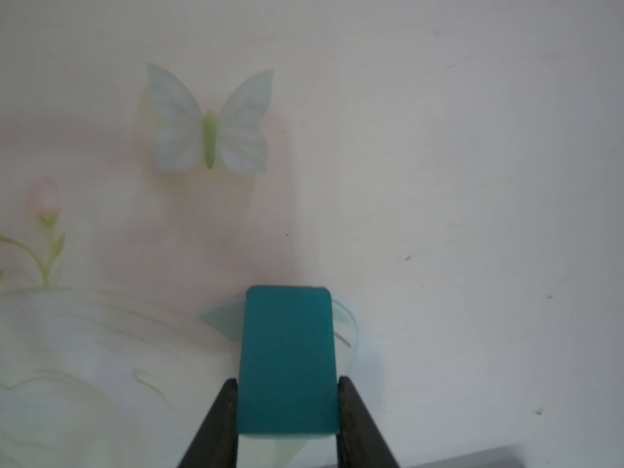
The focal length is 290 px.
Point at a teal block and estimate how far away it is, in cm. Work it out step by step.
Pixel: (288, 403)
Edges: (240, 360), (334, 360)
Apparent size = 334 - 240 = 94 px
Physical size ≈ 2.9 cm
Distance from the camera = focal length × physical size / apparent size = 290 × 2.9 / 94 = 8.9 cm
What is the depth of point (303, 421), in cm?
8.3
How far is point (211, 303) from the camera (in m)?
0.11
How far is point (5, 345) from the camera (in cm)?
11.2
